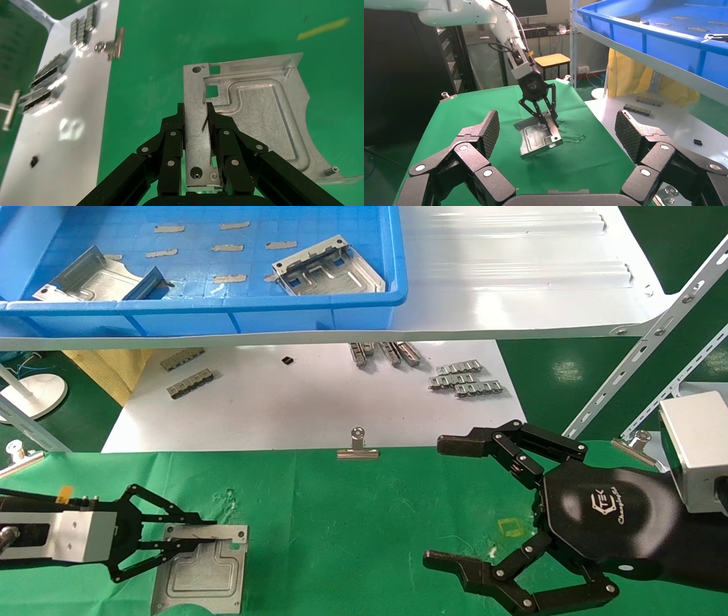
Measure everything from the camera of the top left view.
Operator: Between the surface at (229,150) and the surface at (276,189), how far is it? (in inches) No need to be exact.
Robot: 1 inch
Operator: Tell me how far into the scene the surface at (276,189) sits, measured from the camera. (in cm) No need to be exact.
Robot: 9 centimeters
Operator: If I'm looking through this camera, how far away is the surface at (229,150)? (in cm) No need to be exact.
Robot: 10 centimeters
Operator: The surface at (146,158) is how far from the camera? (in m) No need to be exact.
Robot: 0.10 meters
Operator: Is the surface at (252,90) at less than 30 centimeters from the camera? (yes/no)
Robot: yes
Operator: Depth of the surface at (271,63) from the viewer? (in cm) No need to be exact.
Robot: 19 centimeters
